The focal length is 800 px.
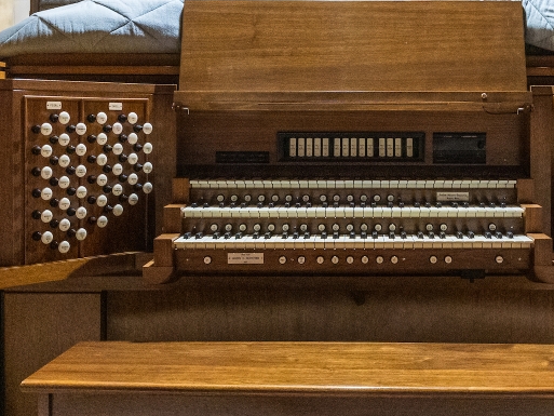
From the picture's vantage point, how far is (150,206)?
2391 millimetres

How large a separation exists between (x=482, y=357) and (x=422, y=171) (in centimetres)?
61

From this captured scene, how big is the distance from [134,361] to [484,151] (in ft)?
3.80

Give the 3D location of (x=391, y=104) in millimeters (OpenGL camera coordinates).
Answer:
(323, 292, -2214)

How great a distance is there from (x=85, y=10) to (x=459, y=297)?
1386 millimetres

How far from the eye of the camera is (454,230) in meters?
2.16

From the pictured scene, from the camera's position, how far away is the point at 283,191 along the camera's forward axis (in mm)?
2292

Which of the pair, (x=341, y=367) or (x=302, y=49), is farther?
(x=302, y=49)

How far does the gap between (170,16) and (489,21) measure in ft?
3.12

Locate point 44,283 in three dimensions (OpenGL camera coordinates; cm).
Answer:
(-68, -22, -241)

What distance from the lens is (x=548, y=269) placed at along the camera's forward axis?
6.80 ft

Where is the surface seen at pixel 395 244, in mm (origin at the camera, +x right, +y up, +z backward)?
(318, -97, -2103)

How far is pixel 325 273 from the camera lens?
2.15m

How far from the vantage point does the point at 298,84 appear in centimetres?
230

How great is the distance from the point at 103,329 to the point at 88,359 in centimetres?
39

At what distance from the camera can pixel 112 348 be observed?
2.15 metres

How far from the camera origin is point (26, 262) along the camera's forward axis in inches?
86.0

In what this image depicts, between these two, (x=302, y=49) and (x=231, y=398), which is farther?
(x=302, y=49)

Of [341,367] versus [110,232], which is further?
[110,232]

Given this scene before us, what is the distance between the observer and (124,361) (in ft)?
6.63

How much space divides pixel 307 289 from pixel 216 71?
0.69 metres
